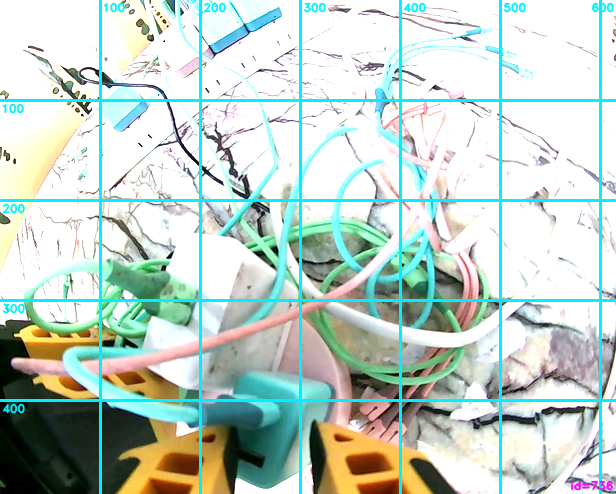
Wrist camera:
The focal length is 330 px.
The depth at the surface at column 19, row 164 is 42 cm.
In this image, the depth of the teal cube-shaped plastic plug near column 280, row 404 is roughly 9 cm.
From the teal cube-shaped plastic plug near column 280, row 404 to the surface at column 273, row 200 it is 14 cm.
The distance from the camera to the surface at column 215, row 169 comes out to 25 cm.
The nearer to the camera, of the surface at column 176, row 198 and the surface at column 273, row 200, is the surface at column 273, row 200.
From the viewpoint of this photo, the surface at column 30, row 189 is 45 cm away.
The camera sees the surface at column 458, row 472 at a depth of 11 cm.
